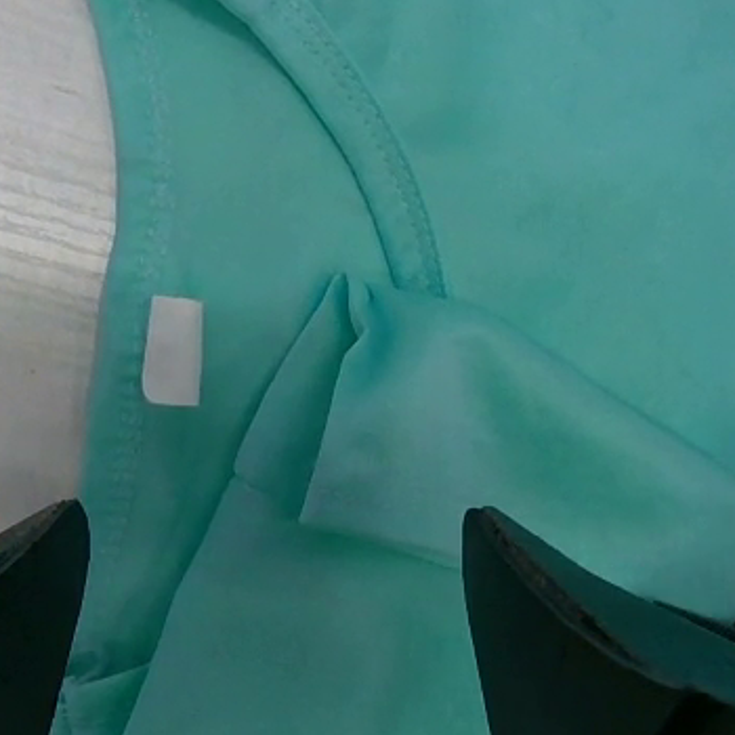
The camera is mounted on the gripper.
To be level with the white label, the gripper must still advance 5.9 cm.
The remaining forward travel before the fingers are even with the teal cloth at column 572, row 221 is 11.2 cm.
To reach the white label, the hand has to go left.
Centering the tool tip on the teal cloth calls for a sideways translation of 7.9 cm right.
